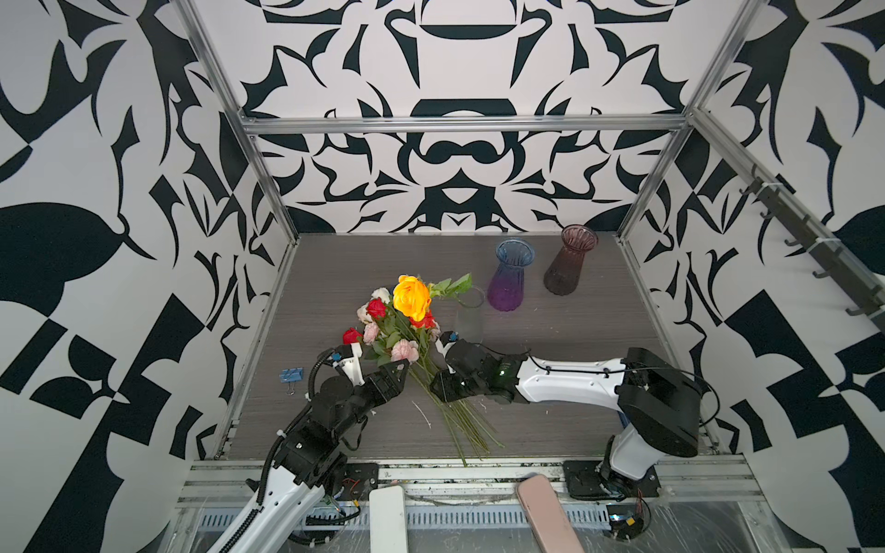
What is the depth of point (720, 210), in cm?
85.2
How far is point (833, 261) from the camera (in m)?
0.557
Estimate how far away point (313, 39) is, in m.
0.816
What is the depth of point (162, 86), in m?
0.705
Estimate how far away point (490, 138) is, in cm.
102.1
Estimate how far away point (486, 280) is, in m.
1.032
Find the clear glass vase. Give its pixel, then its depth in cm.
(469, 316), 88.5 cm
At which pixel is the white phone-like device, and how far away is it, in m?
(387, 504), 0.675 m
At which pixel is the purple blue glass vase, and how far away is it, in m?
(514, 255), 0.938 m
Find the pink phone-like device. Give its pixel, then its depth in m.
(536, 494), 0.718 m
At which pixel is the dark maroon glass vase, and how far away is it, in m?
(562, 275), 1.022 m
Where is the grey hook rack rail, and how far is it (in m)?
(844, 266), 0.562 m
